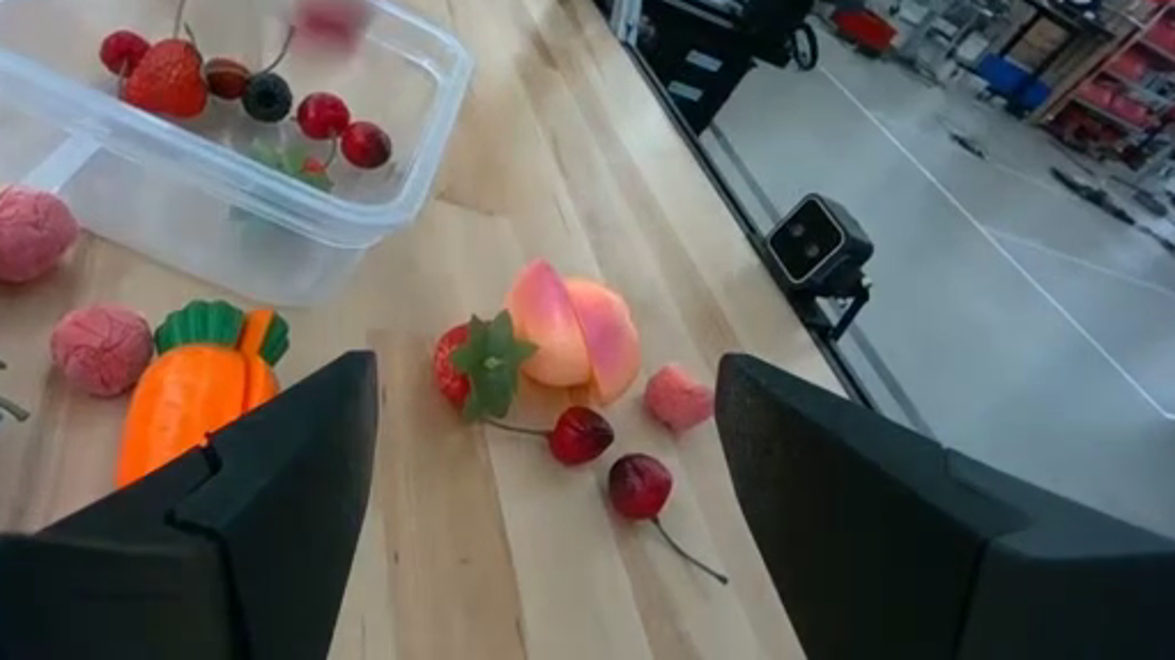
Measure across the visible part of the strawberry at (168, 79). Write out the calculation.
True size: about 3.0 cm
Opposite edges: (127, 79), (203, 79)
Size in pixels = 203 - 127 = 76 px
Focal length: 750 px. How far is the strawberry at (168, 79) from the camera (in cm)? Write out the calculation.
Depth = focal length * true size / size in pixels = 750 * 3.0 / 76 = 29.6 cm
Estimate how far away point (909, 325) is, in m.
2.365
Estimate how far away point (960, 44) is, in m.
4.399
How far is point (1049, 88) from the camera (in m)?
4.347
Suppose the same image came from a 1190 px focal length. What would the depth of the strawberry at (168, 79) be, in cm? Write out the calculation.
Depth = focal length * true size / size in pixels = 1190 * 3.0 / 76 = 47.0 cm
